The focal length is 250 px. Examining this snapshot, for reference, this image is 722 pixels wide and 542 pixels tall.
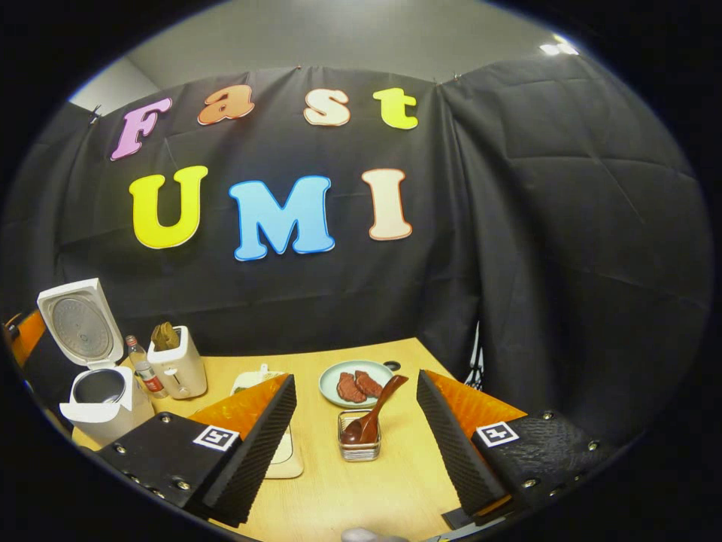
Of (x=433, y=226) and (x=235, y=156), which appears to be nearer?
(x=235, y=156)

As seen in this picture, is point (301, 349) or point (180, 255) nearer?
point (180, 255)

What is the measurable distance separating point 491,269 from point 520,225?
0.706ft

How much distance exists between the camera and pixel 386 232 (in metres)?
0.89

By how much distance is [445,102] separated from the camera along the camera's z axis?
902 millimetres

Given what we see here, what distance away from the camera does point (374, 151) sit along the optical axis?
0.86m

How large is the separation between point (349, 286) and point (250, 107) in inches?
35.81

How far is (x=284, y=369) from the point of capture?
0.64 meters

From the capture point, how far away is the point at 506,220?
771mm

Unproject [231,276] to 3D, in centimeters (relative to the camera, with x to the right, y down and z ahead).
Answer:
(-44.3, 2.0, 74.9)

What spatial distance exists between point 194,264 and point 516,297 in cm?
111.9

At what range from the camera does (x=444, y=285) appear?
92.4 cm

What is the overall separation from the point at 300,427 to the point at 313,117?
1136 millimetres

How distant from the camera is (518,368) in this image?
2.150 feet

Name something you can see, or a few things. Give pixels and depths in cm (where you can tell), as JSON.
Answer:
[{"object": "small clear chopstick holder", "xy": [359, 450]}, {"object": "white toaster", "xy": [177, 366], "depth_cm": 41.7}, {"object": "wooden table", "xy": [353, 496]}, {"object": "pale plate", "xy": [330, 391], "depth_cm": 53.3}, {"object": "small bottle", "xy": [143, 373]}, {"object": "flat white board", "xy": [284, 458]}]

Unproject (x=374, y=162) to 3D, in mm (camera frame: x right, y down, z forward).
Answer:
(54, -478, 865)

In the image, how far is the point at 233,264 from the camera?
2.451 ft

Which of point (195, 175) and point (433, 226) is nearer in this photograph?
point (195, 175)
